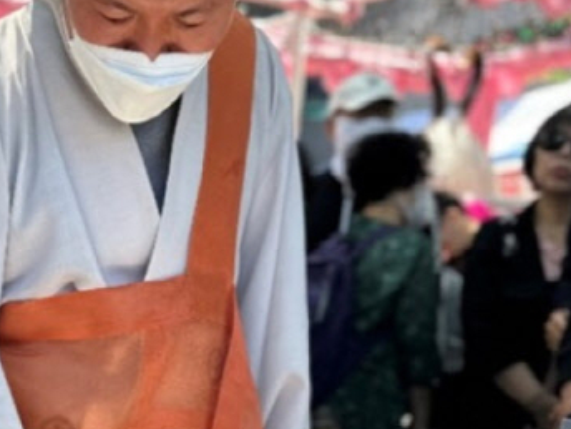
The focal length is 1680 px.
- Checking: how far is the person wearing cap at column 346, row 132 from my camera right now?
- roughly 3.90 metres
